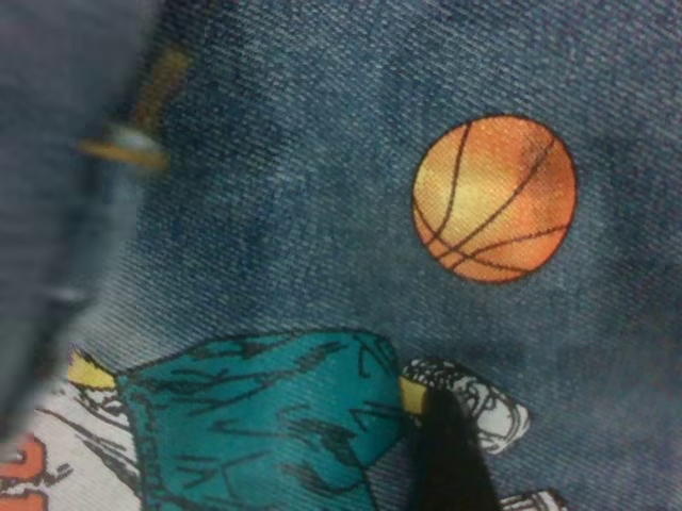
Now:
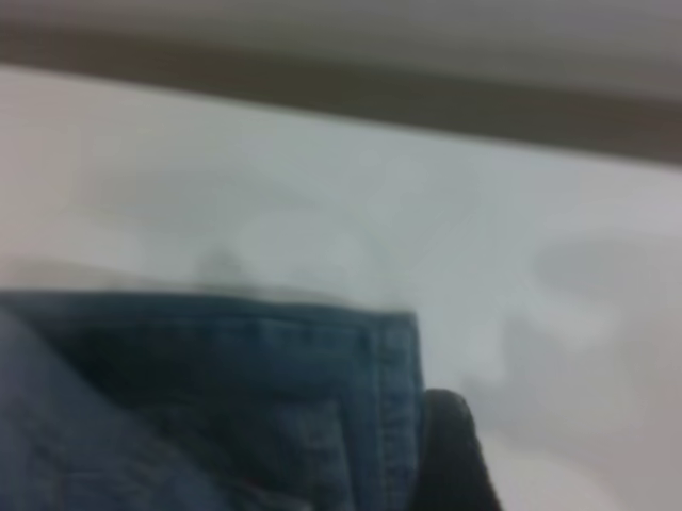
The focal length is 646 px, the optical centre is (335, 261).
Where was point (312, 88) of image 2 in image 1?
out of view
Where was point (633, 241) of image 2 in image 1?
out of view
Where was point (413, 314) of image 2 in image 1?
out of view
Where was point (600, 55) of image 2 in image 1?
out of view
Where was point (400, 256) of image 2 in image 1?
out of view
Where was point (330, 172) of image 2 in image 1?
out of view
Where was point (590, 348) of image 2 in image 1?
out of view
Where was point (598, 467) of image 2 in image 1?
out of view
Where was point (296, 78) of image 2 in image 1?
out of view
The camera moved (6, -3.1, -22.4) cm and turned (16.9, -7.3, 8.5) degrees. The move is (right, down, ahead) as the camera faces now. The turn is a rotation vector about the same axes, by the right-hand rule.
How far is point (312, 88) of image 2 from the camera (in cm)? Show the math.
Match in image 1: out of view, so can't triangulate
Depth ≈ 38.5 cm
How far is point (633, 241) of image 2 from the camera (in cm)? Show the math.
Match in image 1: out of view, so can't triangulate
Depth ≈ 33.2 cm
